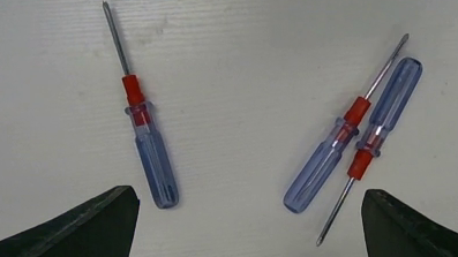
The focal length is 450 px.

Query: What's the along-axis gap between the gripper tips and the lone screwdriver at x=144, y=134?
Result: 134 millimetres
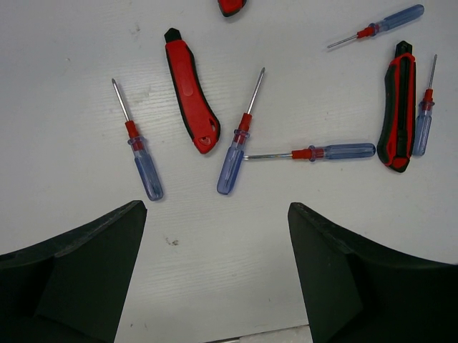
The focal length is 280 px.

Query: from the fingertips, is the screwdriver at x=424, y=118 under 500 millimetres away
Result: yep
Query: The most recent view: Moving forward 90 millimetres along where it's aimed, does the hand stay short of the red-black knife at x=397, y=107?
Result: yep
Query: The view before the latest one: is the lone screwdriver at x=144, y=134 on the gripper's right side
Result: nope
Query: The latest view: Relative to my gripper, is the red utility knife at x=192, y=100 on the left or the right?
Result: left
